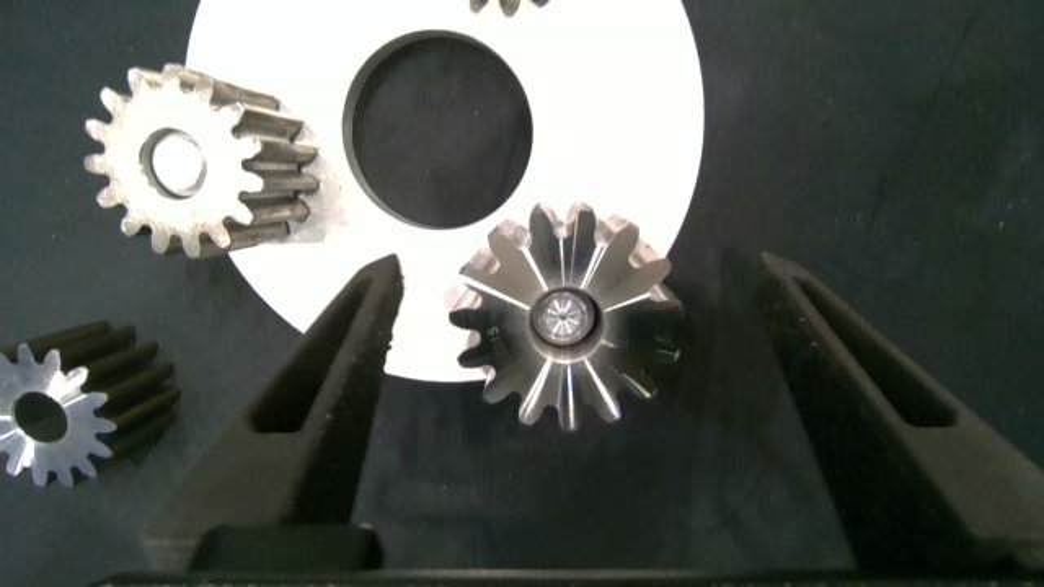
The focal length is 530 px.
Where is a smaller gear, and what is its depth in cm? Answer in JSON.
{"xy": [88, 406], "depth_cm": 14.0}
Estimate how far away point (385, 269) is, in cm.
12.1
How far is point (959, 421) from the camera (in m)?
0.079
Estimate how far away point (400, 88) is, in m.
0.143
